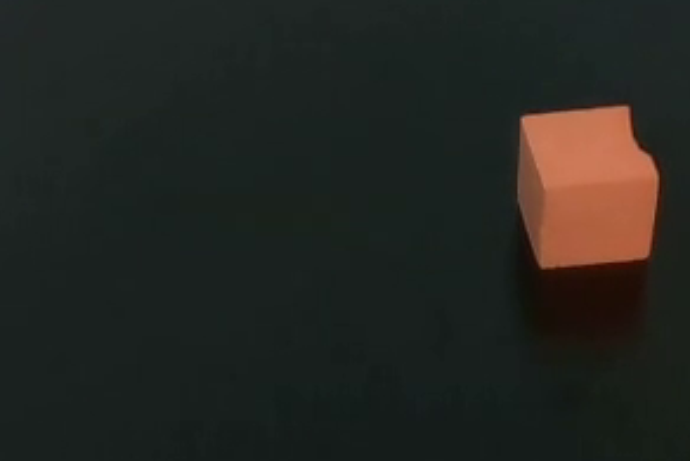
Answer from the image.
How wide does the hand have to open to take the orange cube at (x=587, y=185)? Reply in plain English. Probably around 4.8 centimeters.
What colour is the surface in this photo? The surface is very dark, close to black.
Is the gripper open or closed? No part of the gripper can be seen in this photo, so I can't tell whether it is open or closed.
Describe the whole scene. A single orange block sits toward the right side of the view on a plain, slightly reflective surface. It is roughly cube-shaped, with a curved notch along its right side. The rest of the surface is empty.
